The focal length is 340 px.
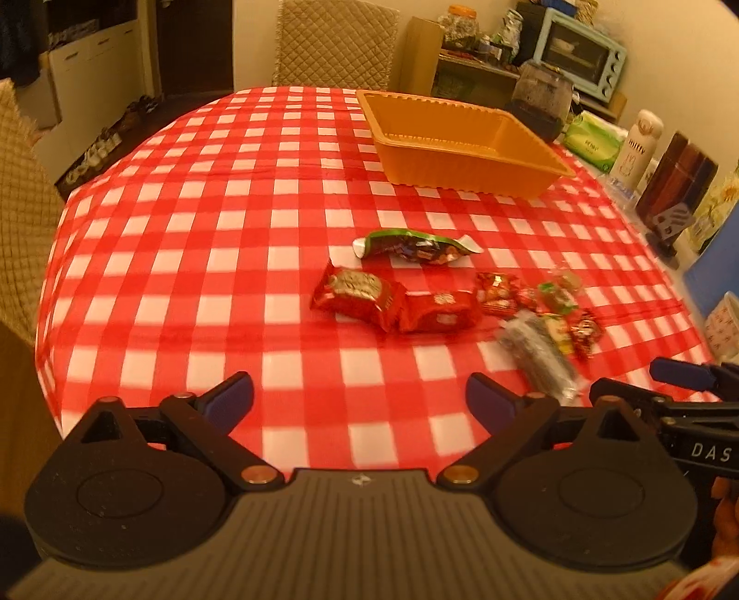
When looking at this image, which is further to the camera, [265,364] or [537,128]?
[537,128]

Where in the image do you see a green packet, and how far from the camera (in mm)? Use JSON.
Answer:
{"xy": [416, 247], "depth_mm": 299}

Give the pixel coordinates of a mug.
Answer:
(725, 323)

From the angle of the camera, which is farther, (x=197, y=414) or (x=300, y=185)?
(x=300, y=185)

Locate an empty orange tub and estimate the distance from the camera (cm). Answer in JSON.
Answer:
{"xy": [462, 153], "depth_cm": 34.1}

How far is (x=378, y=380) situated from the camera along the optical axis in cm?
23.7

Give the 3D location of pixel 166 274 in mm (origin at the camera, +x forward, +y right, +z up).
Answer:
(274, -174, 15)

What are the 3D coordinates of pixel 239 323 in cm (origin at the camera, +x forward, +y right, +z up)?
(25.3, -9.2, -2.4)

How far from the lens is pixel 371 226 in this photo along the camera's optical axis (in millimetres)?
345

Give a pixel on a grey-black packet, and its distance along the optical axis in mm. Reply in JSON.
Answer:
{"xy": [538, 360], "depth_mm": 238}

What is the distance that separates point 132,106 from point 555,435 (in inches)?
126.14

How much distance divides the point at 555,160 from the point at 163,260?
0.49 meters

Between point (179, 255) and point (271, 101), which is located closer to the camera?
point (179, 255)

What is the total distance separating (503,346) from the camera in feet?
0.87

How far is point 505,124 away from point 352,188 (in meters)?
0.32

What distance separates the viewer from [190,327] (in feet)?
0.80

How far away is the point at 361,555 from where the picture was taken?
0.132 ft

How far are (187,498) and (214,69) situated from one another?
10.847 feet

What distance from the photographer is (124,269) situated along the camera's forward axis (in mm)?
271

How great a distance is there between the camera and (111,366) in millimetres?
209

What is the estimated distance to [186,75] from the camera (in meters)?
2.38

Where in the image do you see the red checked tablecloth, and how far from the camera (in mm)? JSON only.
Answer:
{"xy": [185, 240], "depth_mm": 303}

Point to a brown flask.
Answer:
(675, 176)
